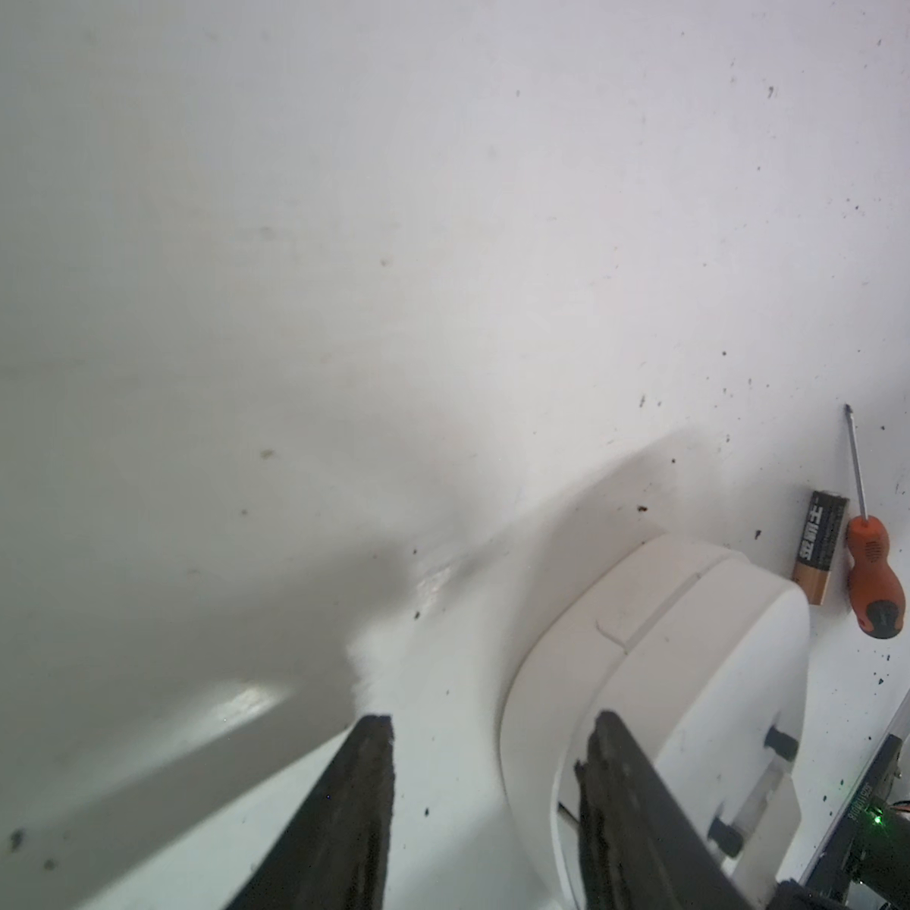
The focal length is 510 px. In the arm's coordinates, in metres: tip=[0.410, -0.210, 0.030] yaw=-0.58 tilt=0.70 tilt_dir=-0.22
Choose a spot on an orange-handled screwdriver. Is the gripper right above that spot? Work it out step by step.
Orange-handled screwdriver: at (871, 578)
Where the gripper would land: (435, 677)
Error right in the image ≈ 0.279 m
Error up in the image ≈ -0.063 m (measured parallel to the ground, though from here the point appears above the landing spot)
Image right, in the arm's axes = (cos(yaw), sin(yaw)) = (cos(-0.58), sin(-0.58)) = (0.836, -0.548)
Image up, in the arm's axes = (-sin(yaw), cos(yaw)) = (0.548, 0.836)
Move = error right × image right + error up × image up = 0.279 × (0.836, -0.548) + (-0.063) × (0.548, 0.836) = (0.199, -0.206) m
New position = tip + move = (0.410, -0.210) + (0.199, -0.206) = (0.609, -0.416) m
Length of the move = √(0.199² + (-0.206)²) = 0.286 m
Lined up (within 0.02 m)? 0.286 ≥ 0.02, so no
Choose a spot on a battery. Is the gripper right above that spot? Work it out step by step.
Battery: at (818, 547)
Where the gripper would land: (435, 677)
Error right in the image ≈ 0.201 m
Error up in the image ≈ -0.025 m (measured parallel to the ground, though from here the point appears above the landing spot)
Image right, in the arm's axes = (cos(yaw), sin(yaw)) = (cos(-0.58), sin(-0.58)) = (0.836, -0.548)
Image up, in the arm's axes = (-sin(yaw), cos(yaw)) = (0.548, 0.836)
Move = error right × image right + error up × image up = 0.201 × (0.836, -0.548) + (-0.025) × (0.548, 0.836) = (0.154, -0.131) m
New position = tip + move = (0.410, -0.210) + (0.154, -0.131) = (0.564, -0.341) m
Length of the move = √(0.154² + (-0.131)²) = 0.202 m
Lined up (within 0.02 m)? 0.202 ≥ 0.02, so no
